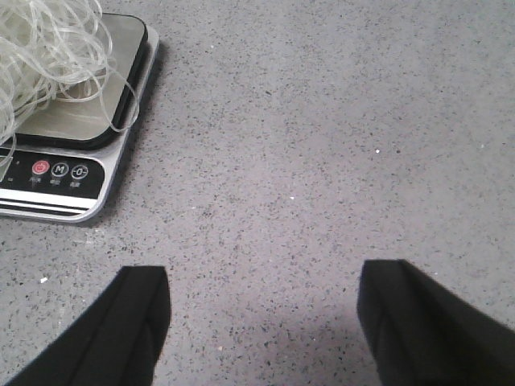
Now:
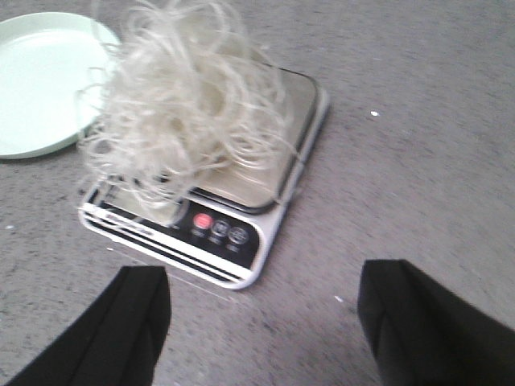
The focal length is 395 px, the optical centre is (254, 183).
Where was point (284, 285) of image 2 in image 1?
[139, 209]
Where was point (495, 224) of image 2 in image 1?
[326, 117]
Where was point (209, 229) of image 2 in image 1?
[49, 173]
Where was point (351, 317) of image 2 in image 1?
[205, 220]
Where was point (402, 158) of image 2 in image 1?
[240, 79]
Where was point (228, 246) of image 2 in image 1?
[71, 184]
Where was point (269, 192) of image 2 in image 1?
[106, 124]
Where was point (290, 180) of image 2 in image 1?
[130, 112]
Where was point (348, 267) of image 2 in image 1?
[199, 179]
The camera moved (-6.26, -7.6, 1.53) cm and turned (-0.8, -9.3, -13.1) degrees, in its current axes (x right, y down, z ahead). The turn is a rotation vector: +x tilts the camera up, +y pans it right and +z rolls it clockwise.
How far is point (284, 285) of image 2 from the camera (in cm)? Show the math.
In image 1: (139, 209)
Lens distortion: small
With the camera's turn undone = (139, 209) rotated by (0.8, 9.3, 13.1) degrees = (203, 184)
Shift in y = 184 − 285 = -101 px
Pixels from centre = 184 − 183 = 1 px
Depth = (focal length × move down − pixels from centre × move ahead) / shift = (395 × (-7.6) − 1 × 1.53) / (-101) = (-3002 − 1.53) / (-101) = -3003.53 / (-101) = 29.7 cm
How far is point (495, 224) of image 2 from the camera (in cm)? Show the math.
In image 1: (326, 117)
Lens distortion: small
With the camera's turn undone = (326, 117) rotated by (0.8, 9.3, 13.1) degrees = (409, 135)
Shift in y = 135 − 224 = -89 px
Pixels from centre = 135 − 183 = -48 px
Depth = (focal length × move down − pixels from centre × move ahead) / shift = (395 × (-7.6) − (-48) × 1.53) / (-89) = (-3002 − (-73.44)) / (-89) = -2928.56 / (-89) = 32.9 cm
